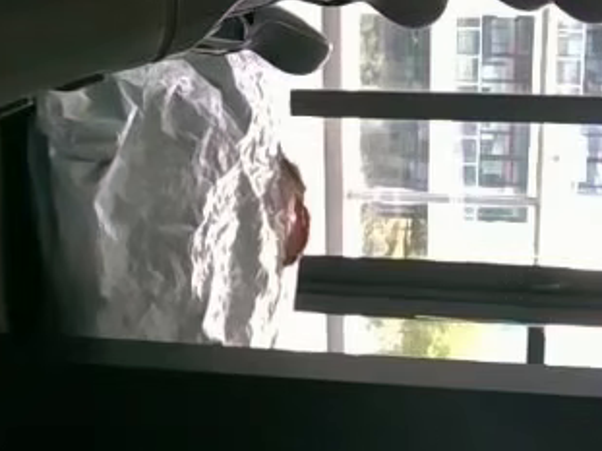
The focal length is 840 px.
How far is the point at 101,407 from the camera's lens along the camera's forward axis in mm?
392

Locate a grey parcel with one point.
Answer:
[163,200]

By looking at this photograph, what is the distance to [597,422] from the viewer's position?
0.321 metres

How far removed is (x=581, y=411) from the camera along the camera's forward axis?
1.057 feet

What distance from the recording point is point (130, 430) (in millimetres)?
390

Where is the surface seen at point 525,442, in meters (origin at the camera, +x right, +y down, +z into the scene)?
(0.092, 0.089, 0.331)

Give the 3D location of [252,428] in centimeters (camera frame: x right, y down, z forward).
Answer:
(-1.9, 8.8, 37.0)

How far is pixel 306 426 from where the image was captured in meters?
0.362

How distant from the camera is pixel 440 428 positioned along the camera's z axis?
0.342m

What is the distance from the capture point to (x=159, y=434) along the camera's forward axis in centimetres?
38.5

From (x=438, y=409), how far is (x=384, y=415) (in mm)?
23

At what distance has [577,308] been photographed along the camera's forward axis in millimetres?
1611
